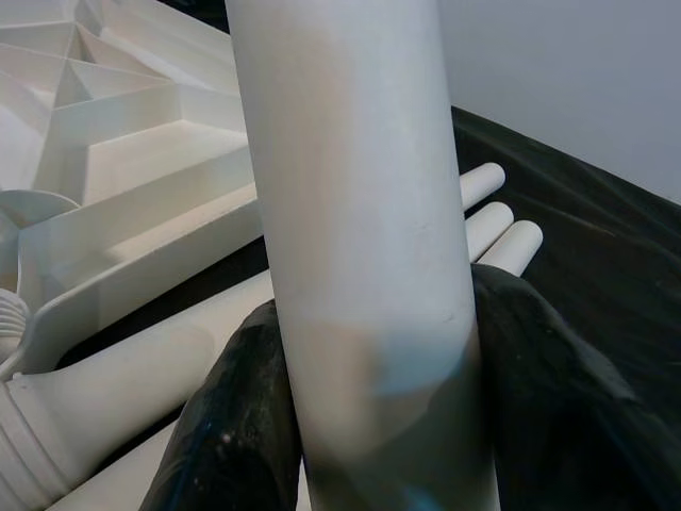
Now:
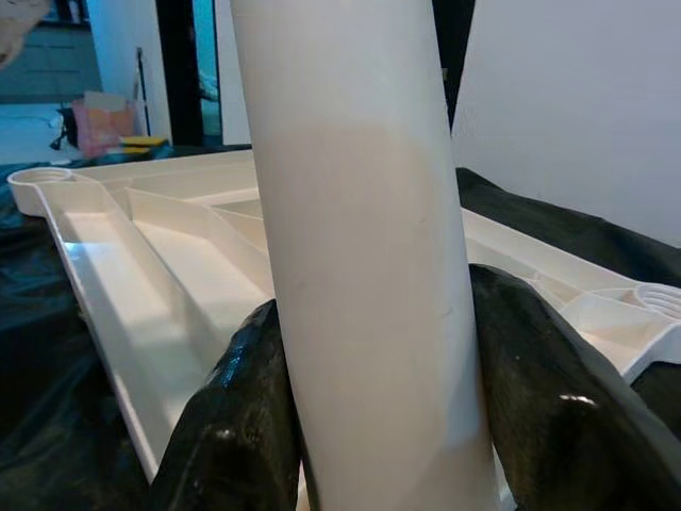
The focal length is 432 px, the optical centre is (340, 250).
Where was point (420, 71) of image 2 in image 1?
moved
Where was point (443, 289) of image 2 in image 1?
moved
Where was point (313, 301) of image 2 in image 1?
moved
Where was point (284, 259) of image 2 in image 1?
moved
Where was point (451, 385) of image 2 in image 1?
moved
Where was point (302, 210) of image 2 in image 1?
moved
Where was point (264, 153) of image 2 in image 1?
moved
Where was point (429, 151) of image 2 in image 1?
moved
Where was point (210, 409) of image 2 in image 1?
on the gripper
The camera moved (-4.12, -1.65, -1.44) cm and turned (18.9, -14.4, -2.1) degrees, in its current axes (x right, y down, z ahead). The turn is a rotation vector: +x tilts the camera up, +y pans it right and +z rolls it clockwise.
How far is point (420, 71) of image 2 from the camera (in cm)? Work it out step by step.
In image 1: it moved, so can't triangulate
Depth ~ 6.9 cm
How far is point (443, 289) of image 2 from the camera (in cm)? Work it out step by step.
In image 1: it moved, so can't triangulate
Depth ~ 6.9 cm
